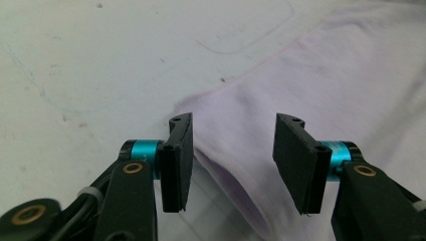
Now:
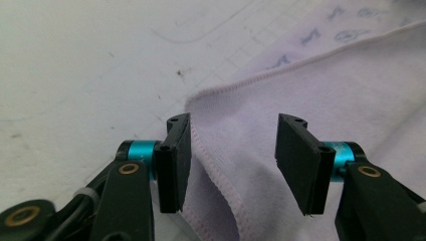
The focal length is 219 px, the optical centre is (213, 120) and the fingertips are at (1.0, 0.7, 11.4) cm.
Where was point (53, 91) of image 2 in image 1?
[113, 89]
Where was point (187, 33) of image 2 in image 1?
[228, 45]
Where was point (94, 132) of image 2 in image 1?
[149, 126]
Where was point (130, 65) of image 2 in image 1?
[179, 70]
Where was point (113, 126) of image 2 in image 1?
[164, 122]
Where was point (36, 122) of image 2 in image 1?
[99, 114]
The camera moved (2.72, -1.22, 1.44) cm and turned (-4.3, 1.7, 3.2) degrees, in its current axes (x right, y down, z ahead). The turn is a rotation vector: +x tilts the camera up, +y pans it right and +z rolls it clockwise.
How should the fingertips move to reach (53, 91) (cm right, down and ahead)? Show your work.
Match in image 1: (113, 89)
Lens distortion: small
With the camera's turn undone = (113, 89) rotated by (4.3, -1.7, -3.2) degrees = (102, 77)
Disparity in x = 102 - 53 = 49 px
Pixels from centre = 102 - 213 = -111 px
Depth = (focal length * move right - pixels from centre * move ahead) / disparity = (219 * 2.72 - (-111) * 1.44) / 49 = (595.68 - (-159.84)) / 49 = 755.52 / 49 = 15.4 cm
Right of the camera = (x - centre x) * depth / focal length = (53 - 213) * 15.4 / 219 = -11.3 cm
Down from the camera = (y - centre y) * depth / focal length = (91 - 120) * 15.4 / 219 = -2.0 cm
Offset = (right, down, depth) - fingertips = (-11.3, -2.0, 15.4) - (1.0, 0.7, 11.4) = (-12.3, -2.7, 4.0) cm
Between the fingers? no
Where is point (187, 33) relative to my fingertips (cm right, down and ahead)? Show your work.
Match in image 1: (228, 45)
Lens distortion: small
With the camera's turn undone = (228, 45) rotated by (4.3, -1.7, -3.2) degrees = (217, 26)
Disparity in x = 217 - 187 = 30 px
Pixels from centre = 217 - 213 = 4 px
Depth = (focal length * move right - pixels from centre * move ahead) / disparity = (219 * 2.72 - 4 * 1.44) / 30 = (595.68 - 5.76) / 30 = 589.92 / 30 = 19.7 cm
Right of the camera = (x - centre x) * depth / focal length = (187 - 213) * 19.7 / 219 = -2.3 cm
Down from the camera = (y - centre y) * depth / focal length = (33 - 120) * 19.7 / 219 = -7.8 cm
Offset = (right, down, depth) - fingertips = (-2.3, -7.8, 19.7) - (1.0, 0.7, 11.4) = (-3.3, -8.5, 8.3) cm
Between the fingers? no
